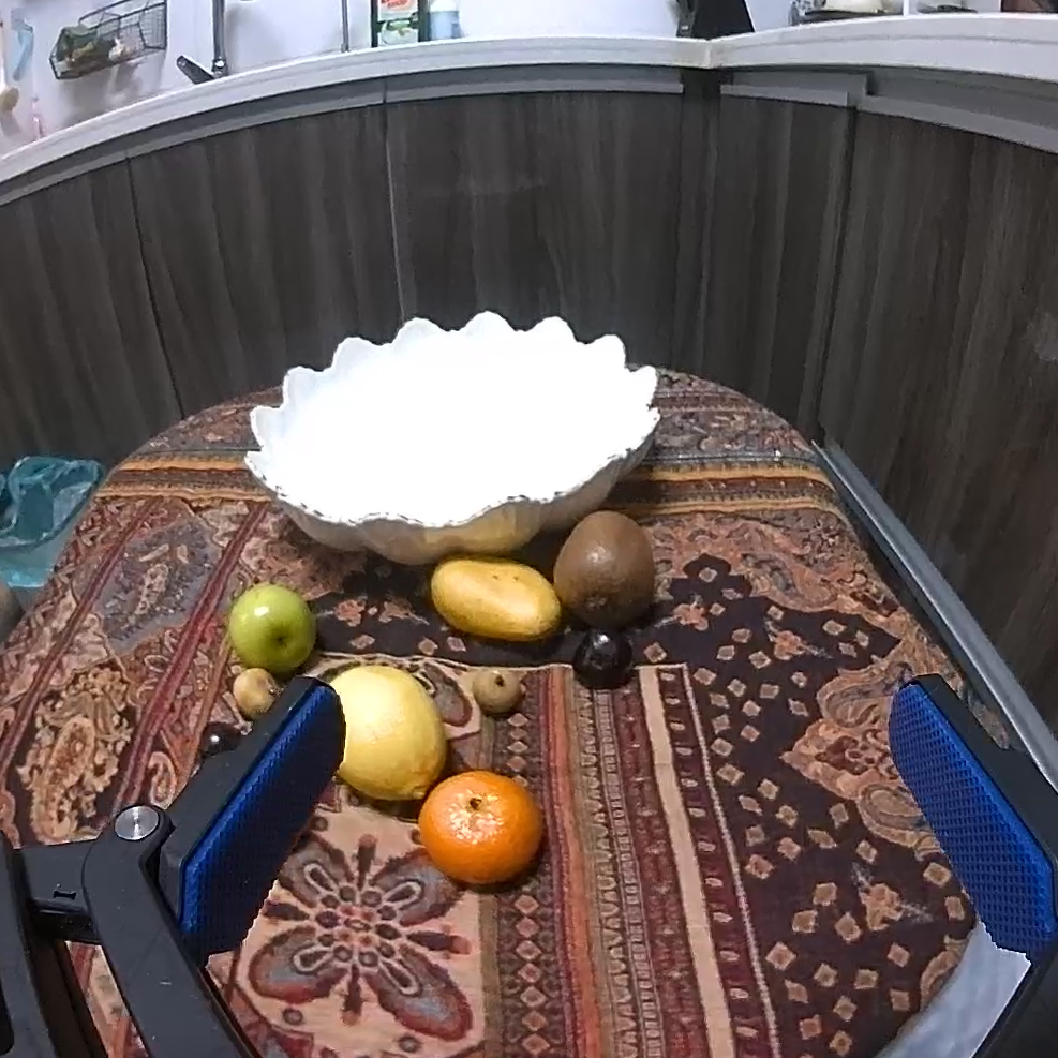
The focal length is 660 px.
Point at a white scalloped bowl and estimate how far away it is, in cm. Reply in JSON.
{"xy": [435, 443], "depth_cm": 50.3}
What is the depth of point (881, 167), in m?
0.459
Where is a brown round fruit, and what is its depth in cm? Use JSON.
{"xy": [602, 579], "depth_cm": 32.7}
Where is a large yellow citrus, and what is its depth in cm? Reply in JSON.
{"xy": [393, 733], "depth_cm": 24.3}
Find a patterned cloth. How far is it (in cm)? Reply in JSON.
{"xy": [740, 908], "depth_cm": 22.0}
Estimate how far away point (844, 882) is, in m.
0.226
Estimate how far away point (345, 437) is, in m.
0.485
